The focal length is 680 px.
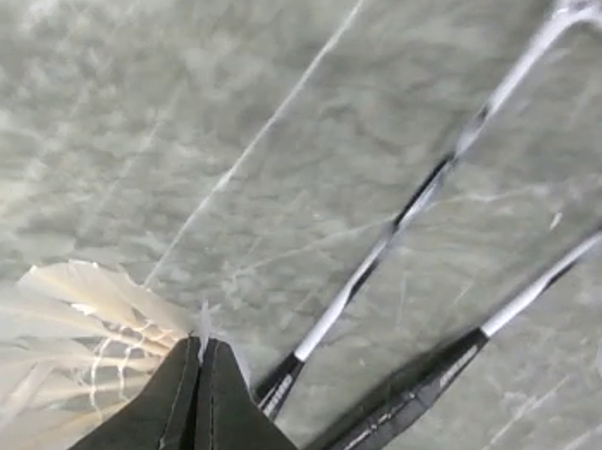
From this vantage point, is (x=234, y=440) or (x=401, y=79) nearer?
(x=234, y=440)

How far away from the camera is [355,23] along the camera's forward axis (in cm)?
31.7

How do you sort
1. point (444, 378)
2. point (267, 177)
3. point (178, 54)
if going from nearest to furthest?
point (178, 54) < point (267, 177) < point (444, 378)

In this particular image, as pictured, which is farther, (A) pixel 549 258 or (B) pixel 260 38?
(A) pixel 549 258

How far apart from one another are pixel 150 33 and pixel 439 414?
0.262m

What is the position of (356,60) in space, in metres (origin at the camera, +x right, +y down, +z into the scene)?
(0.025, -0.075, 0.322)

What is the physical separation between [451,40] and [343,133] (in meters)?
0.065

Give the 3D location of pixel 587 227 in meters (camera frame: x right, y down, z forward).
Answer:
(0.151, 0.002, 0.378)

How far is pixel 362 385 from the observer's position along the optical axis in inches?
14.87

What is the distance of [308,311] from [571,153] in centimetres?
15.6

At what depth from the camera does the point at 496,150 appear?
1.155 ft

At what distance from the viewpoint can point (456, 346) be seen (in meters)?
0.369

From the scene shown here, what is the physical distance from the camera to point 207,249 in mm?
333

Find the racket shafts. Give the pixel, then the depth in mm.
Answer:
[420, 198], 351 mm

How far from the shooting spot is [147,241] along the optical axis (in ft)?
1.067

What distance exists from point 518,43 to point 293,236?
0.140 m

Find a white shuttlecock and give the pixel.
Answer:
(50, 361)

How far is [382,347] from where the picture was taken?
0.373 m

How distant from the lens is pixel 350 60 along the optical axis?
32.1cm
